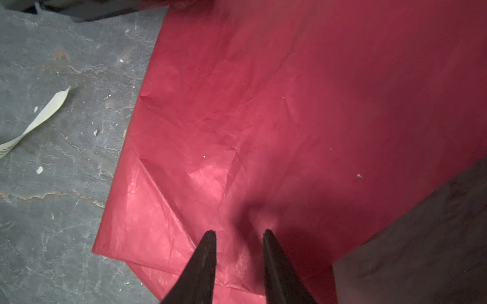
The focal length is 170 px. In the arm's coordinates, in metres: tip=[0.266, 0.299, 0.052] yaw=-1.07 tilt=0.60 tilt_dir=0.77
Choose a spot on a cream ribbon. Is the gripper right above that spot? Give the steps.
Cream ribbon: at (43, 116)
Spot straight below the gripper: (244, 226)
Offset right in the image ≈ -0.210 m
Offset up in the image ≈ 0.087 m
Image right, in the arm's axes = (cos(yaw), sin(yaw)) = (cos(-1.07), sin(-1.07)) = (0.480, -0.877)
Image up, in the arm's axes = (-sin(yaw), cos(yaw)) = (0.877, 0.480)
Move = offset right × image right + offset up × image up = -0.210 × (0.480, -0.877) + 0.087 × (0.877, 0.480) = (-0.025, 0.226) m
New position = tip + move = (0.266, 0.299) + (-0.025, 0.226) = (0.241, 0.525) m
Distance to move = √((-0.025)² + 0.226²) = 0.227 m
Lined up (within 0.02 m)? 0.227 ≥ 0.02, so no
